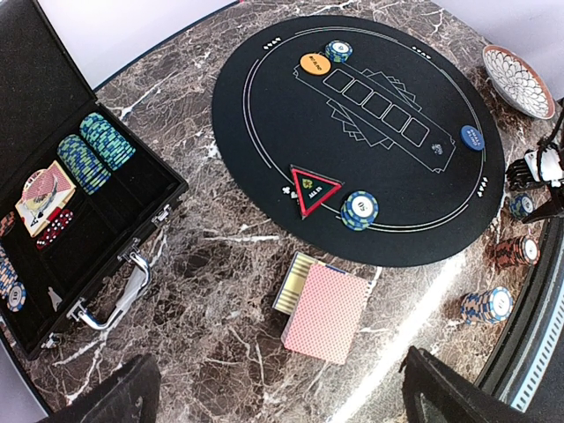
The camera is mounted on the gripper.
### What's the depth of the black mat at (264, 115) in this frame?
roughly 40.1cm

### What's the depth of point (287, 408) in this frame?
roughly 27.8cm

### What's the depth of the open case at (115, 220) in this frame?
roughly 32.4cm

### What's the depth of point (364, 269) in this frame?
roughly 33.5cm

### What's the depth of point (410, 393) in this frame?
roughly 8.3cm

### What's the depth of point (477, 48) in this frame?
roughly 51.6cm

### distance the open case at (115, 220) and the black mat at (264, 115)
roughly 23.9cm

